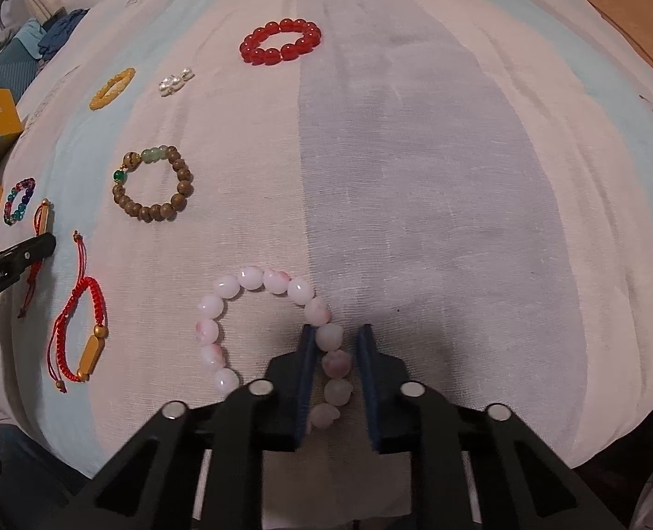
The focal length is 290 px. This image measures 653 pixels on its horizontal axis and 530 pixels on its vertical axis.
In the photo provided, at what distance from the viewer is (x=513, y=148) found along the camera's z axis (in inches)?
5.47

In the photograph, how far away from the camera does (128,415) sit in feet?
0.364

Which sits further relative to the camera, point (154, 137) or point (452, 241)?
point (154, 137)

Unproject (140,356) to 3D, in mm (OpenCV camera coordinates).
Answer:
(-97, 47, 120)

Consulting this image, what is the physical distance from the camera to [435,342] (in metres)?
0.113

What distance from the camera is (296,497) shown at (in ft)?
0.320

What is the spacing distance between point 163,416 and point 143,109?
235 millimetres

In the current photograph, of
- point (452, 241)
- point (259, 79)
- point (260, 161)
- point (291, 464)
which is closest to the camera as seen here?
point (291, 464)

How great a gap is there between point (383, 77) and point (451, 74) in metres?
0.056

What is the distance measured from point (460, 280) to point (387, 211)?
0.155 feet

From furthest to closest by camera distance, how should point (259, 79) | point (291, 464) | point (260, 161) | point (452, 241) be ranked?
point (259, 79)
point (260, 161)
point (452, 241)
point (291, 464)

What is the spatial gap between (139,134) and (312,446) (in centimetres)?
23.2

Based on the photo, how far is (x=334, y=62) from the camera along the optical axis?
17.1 centimetres

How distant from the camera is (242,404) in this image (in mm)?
70

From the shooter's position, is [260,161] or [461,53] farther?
[461,53]

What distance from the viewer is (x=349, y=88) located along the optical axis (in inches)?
6.29

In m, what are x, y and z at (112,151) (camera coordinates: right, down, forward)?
(-0.171, -0.090, 0.166)

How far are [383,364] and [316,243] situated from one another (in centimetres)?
6.3

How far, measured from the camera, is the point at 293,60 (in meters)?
0.175

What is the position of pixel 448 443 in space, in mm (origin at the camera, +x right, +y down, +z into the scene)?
(29, 43, 54)

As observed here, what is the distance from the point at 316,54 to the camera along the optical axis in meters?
0.176

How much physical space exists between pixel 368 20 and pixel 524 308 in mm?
275
